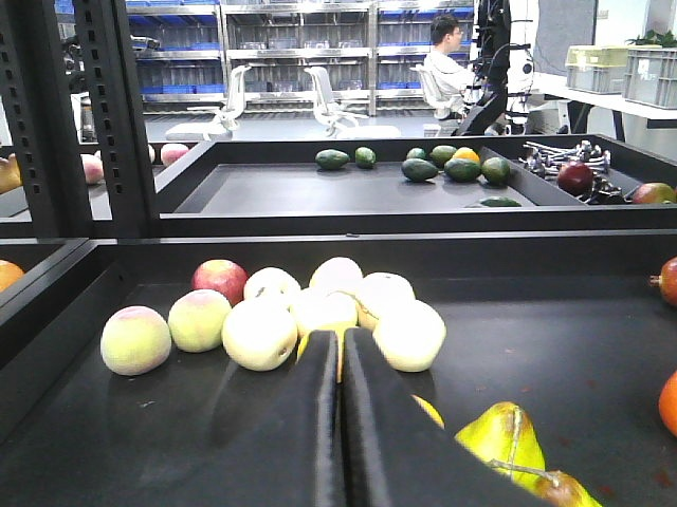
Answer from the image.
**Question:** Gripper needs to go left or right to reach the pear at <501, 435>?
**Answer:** right

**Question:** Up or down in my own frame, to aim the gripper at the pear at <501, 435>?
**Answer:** down

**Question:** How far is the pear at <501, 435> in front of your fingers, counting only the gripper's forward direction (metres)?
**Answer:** 0.217

